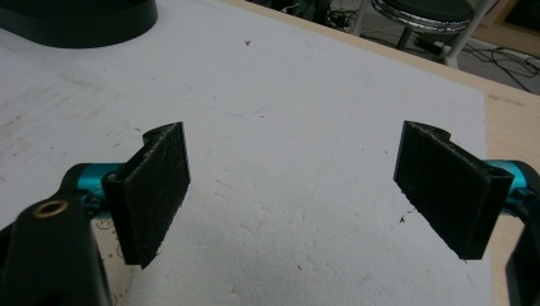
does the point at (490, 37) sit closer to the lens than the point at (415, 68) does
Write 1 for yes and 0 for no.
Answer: 0
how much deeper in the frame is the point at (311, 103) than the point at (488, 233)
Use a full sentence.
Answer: The point at (311, 103) is more remote from the camera than the point at (488, 233) by 19.3 cm.
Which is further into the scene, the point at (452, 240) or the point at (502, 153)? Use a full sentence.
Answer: Of the point at (452, 240) and the point at (502, 153), the more remote from the camera is the point at (502, 153).
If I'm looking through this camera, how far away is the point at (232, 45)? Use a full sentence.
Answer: The image puts the point at (232, 45) at a depth of 32.5 cm.
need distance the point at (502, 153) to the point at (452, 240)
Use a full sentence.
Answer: The actual distance between the point at (502, 153) and the point at (452, 240) is close to 23.5 cm.
